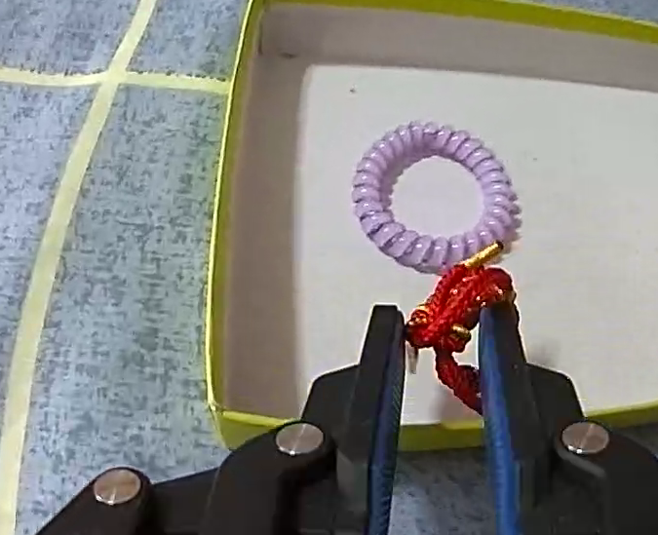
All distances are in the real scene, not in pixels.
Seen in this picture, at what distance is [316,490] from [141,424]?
8.0 centimetres

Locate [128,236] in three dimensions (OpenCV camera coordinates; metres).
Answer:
(-0.059, -0.007, 0.170)

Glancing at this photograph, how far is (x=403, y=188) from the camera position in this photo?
18.7 cm

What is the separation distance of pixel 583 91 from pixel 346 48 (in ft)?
0.32

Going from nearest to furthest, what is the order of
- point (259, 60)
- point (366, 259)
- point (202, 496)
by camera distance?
point (202, 496), point (366, 259), point (259, 60)

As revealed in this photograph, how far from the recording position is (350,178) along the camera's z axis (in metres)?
0.19

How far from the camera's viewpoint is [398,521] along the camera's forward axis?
138 mm

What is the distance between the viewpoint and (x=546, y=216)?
0.19m

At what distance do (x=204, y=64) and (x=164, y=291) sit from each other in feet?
0.30

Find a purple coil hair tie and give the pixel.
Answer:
(434,195)

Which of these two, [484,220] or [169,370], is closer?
[169,370]

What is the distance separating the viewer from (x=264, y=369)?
0.15 m

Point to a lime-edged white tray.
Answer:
[239,200]

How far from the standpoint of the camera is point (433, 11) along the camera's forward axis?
0.653 ft

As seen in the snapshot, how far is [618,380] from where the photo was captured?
6.26 inches

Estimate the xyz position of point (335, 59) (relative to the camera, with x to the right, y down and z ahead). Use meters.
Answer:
(0.001, -0.076, 0.213)

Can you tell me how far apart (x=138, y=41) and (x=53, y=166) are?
6.5 centimetres

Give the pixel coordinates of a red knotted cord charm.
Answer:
[460,322]

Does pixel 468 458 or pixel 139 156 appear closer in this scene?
pixel 468 458

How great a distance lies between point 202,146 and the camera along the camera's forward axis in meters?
0.19
